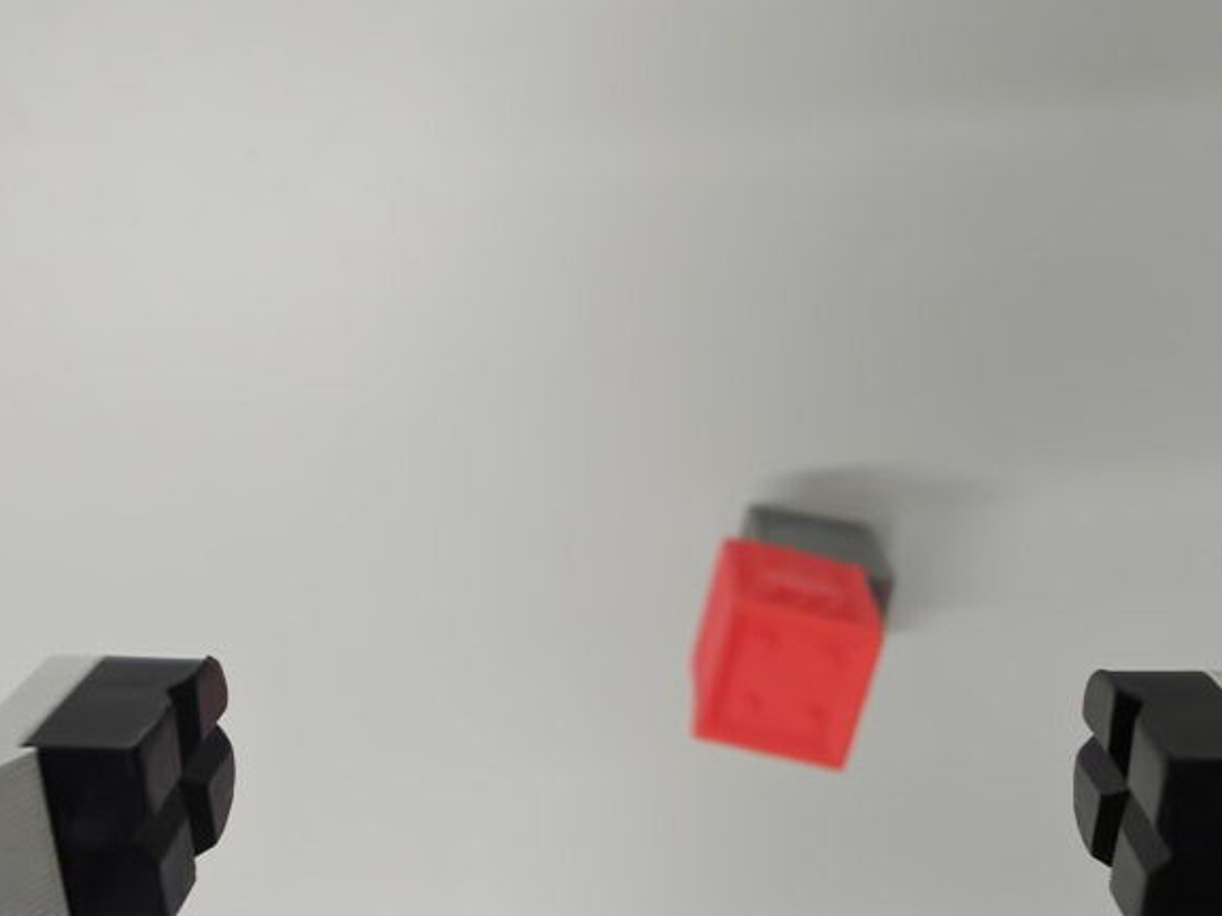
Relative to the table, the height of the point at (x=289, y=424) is 0.0 cm.
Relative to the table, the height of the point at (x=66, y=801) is 34.9 cm.
